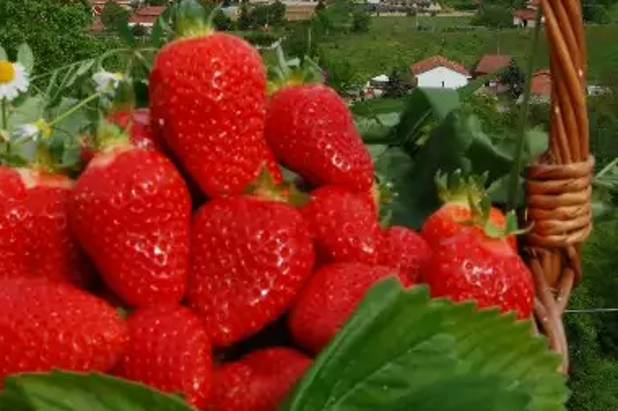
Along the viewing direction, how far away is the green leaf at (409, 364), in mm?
428 mm

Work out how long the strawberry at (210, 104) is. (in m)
0.056 m

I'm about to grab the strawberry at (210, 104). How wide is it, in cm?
3.3 cm

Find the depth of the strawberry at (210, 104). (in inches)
20.0 in

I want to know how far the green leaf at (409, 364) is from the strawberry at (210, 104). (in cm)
10.8 cm

